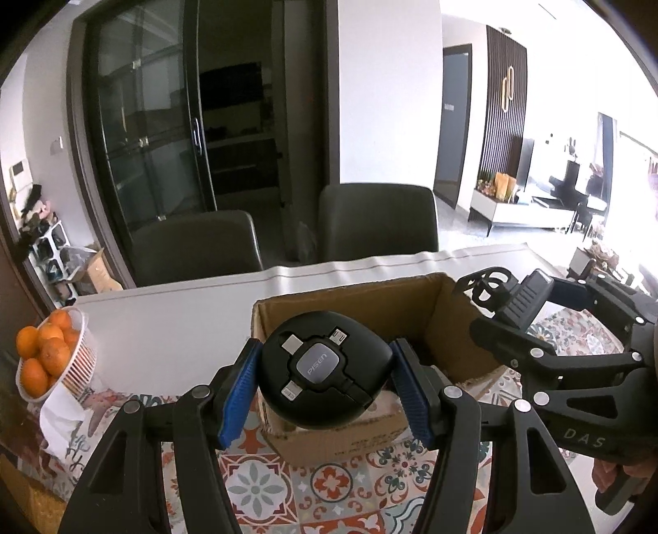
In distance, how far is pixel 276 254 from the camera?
6.384 feet

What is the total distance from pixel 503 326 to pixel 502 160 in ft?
10.209

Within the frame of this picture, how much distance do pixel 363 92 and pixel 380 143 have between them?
0.305 meters

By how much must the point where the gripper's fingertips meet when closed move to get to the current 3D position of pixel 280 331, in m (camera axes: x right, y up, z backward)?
(-0.020, 0.011, 0.019)

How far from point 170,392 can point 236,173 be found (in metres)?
3.079

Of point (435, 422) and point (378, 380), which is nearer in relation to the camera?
point (435, 422)

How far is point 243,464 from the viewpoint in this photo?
0.247 m

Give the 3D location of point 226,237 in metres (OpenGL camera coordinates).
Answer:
(-0.241, 0.102, -0.572)

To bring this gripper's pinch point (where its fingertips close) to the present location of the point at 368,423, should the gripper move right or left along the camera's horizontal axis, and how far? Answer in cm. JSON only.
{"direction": "right", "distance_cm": 3.2}

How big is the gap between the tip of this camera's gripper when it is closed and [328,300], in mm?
152

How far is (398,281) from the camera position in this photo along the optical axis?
0.957ft

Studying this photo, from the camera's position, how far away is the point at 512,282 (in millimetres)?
130

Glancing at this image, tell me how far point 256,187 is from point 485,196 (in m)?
2.712

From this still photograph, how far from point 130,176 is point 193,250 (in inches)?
45.56

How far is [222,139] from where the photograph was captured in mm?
2586

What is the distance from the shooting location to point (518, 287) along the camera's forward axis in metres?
0.125

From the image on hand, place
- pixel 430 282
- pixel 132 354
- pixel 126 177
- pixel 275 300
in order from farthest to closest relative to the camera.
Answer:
pixel 126 177
pixel 132 354
pixel 430 282
pixel 275 300

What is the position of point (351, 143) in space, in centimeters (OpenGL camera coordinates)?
(13.4, 71.6, -118.8)

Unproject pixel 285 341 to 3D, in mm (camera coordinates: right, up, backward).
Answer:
(-18, -27, -107)

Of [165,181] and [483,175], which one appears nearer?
[165,181]

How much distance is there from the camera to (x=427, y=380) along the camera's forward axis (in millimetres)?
82

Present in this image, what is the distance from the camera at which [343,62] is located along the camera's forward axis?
0.901 meters

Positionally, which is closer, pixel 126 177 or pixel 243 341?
pixel 243 341

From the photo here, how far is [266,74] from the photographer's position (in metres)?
2.162

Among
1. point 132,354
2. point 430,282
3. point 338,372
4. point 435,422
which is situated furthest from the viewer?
point 132,354

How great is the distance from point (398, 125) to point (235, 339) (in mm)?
1325

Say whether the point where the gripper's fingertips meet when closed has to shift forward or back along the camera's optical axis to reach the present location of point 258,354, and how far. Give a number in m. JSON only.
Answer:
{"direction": "back", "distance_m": 0.024}
